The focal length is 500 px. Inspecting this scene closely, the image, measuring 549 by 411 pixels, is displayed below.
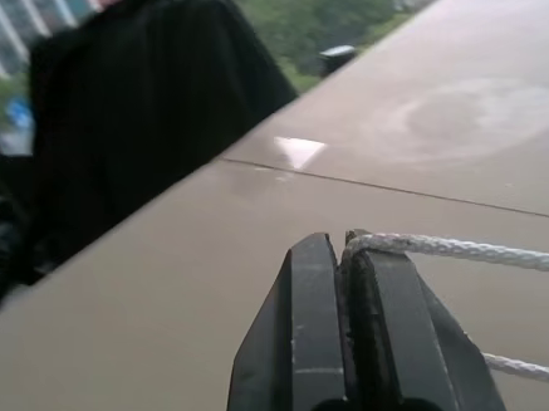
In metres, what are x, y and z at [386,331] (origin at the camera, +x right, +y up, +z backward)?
(0.015, -0.017, -0.064)

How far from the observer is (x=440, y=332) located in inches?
2.58

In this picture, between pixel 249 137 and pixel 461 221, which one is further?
pixel 249 137

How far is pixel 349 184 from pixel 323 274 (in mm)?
257

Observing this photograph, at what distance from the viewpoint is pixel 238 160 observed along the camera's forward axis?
1.429 feet

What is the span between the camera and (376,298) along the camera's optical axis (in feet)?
0.230

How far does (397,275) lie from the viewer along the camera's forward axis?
0.243ft

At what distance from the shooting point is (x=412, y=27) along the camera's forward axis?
0.627 metres

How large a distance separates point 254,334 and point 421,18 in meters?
0.670

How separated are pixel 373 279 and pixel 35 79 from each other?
888 mm

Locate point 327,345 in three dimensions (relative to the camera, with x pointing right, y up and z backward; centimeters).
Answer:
(0.7, -1.8, -6.3)

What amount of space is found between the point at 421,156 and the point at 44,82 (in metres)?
0.708

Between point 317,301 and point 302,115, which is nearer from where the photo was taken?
point 317,301

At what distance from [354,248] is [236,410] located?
35mm

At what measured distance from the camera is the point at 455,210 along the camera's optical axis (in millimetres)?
260

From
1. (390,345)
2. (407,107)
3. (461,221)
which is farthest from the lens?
(407,107)

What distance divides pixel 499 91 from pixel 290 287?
348 mm

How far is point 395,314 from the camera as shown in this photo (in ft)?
0.218

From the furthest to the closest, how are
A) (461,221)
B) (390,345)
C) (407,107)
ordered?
(407,107) > (461,221) > (390,345)

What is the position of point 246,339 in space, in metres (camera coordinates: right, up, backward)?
(-0.004, -0.019, -0.069)

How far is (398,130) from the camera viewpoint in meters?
0.369

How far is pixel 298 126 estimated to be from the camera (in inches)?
17.77

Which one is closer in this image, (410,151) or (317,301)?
(317,301)
